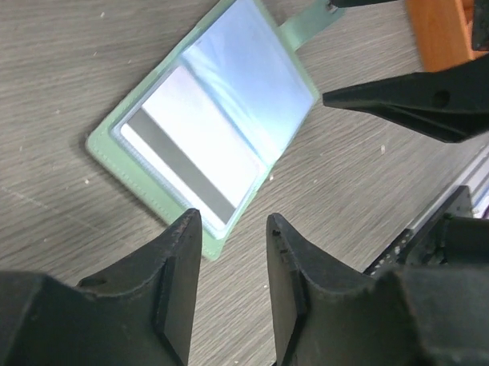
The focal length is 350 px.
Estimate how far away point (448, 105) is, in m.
0.143
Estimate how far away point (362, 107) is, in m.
0.195
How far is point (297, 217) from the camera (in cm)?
26.9
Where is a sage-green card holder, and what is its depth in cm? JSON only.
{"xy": [192, 138], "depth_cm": 19.7}
